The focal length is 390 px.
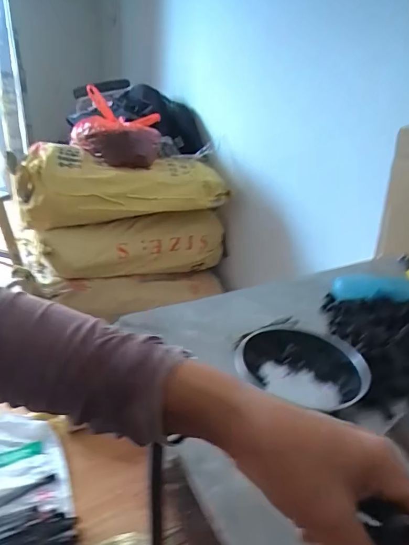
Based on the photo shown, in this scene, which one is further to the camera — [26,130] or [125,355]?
[26,130]

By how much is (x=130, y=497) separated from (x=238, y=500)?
3.229 feet

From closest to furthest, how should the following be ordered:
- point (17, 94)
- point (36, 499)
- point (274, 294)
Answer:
point (274, 294) → point (36, 499) → point (17, 94)

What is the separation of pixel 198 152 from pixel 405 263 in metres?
0.864

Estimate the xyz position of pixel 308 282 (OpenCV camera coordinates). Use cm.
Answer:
(18.1, 1.7, 68.3)

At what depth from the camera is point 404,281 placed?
652 mm

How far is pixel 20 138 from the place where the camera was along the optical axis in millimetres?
2538

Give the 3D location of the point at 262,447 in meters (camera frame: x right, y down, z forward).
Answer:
(0.031, 0.093, 0.210)

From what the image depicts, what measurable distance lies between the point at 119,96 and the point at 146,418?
6.931 ft

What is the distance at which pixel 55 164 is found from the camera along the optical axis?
1.199 metres

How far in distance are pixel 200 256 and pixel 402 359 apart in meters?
0.948

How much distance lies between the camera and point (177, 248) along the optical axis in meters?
1.365

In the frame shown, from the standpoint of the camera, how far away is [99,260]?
48.65 inches

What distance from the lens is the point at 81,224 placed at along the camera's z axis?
1.184 m

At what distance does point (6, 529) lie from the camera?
1.033m

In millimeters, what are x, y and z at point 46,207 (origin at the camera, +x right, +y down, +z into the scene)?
(-459, -188, 1141)

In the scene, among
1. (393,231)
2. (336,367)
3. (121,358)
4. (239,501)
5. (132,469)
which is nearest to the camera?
(121,358)

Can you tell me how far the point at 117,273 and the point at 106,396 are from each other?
1078 millimetres

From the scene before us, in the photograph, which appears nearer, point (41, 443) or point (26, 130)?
point (41, 443)

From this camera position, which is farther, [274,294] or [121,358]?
[274,294]

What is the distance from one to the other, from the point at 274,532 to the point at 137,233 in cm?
104.1

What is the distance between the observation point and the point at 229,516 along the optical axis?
0.323 metres

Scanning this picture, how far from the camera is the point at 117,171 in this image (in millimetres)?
1247
